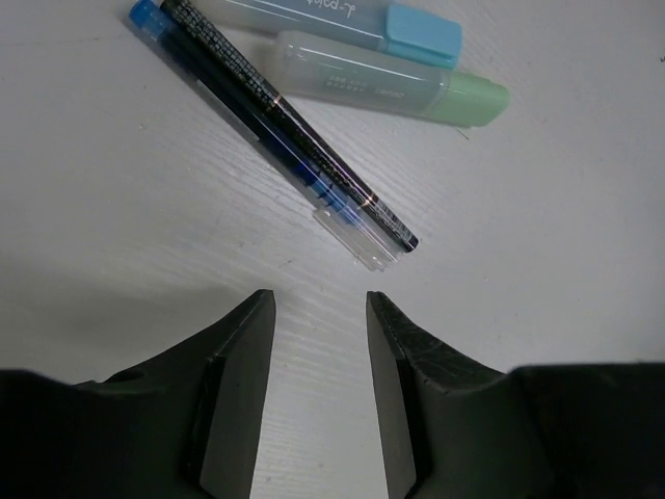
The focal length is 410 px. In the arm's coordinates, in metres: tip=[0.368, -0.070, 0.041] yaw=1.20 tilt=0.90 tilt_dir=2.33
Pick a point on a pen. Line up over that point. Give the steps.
Pen: pixel (292, 119)
Spot straight below the gripper: (289, 287)
Offset right in the image ~ -0.002 m
Offset up in the image ~ 0.069 m
Image right, in the arm's axes = (cos(yaw), sin(yaw)) = (cos(1.20), sin(1.20)) = (0.362, 0.932)
Image up, in the arm's axes = (-sin(yaw), cos(yaw)) = (-0.932, 0.362)
Move = offset right * image right + offset up * image up = -0.002 * (0.362, 0.932) + 0.069 * (-0.932, 0.362) = (-0.065, 0.023) m
Goal = tip + move = (0.368, -0.070) + (-0.065, 0.023) = (0.303, -0.047) m
Length of the move = sqrt((-0.065)**2 + 0.023**2) = 0.069 m
Lined up already (within 0.02 m)? 0.069 >= 0.02, so no
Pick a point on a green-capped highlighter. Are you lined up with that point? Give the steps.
Green-capped highlighter: pixel (313, 67)
Spot straight below the gripper: (289, 287)
Offset right in the image ~ 0.003 m
Offset up in the image ~ 0.086 m
Image right, in the arm's axes = (cos(yaw), sin(yaw)) = (cos(1.20), sin(1.20)) = (0.362, 0.932)
Image up, in the arm's axes = (-sin(yaw), cos(yaw)) = (-0.932, 0.362)
Move = offset right * image right + offset up * image up = 0.003 * (0.362, 0.932) + 0.086 * (-0.932, 0.362) = (-0.079, 0.034) m
Goal = tip + move = (0.368, -0.070) + (-0.079, 0.034) = (0.289, -0.036) m
Length of the move = sqrt((-0.079)**2 + 0.034**2) = 0.086 m
Lined up (within 0.02 m)? 0.086 >= 0.02, so no
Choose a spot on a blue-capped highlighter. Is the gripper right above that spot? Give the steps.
Blue-capped highlighter: pixel (405, 31)
Spot straight below the gripper: (289, 287)
Offset right in the image ~ 0.045 m
Offset up in the image ~ 0.107 m
Image right, in the arm's axes = (cos(yaw), sin(yaw)) = (cos(1.20), sin(1.20)) = (0.362, 0.932)
Image up, in the arm's axes = (-sin(yaw), cos(yaw)) = (-0.932, 0.362)
Move = offset right * image right + offset up * image up = 0.045 * (0.362, 0.932) + 0.107 * (-0.932, 0.362) = (-0.083, 0.081) m
Goal = tip + move = (0.368, -0.070) + (-0.083, 0.081) = (0.285, 0.011) m
Length of the move = sqrt((-0.083)**2 + 0.081**2) = 0.116 m
Lined up (within 0.02 m)? 0.116 >= 0.02, so no
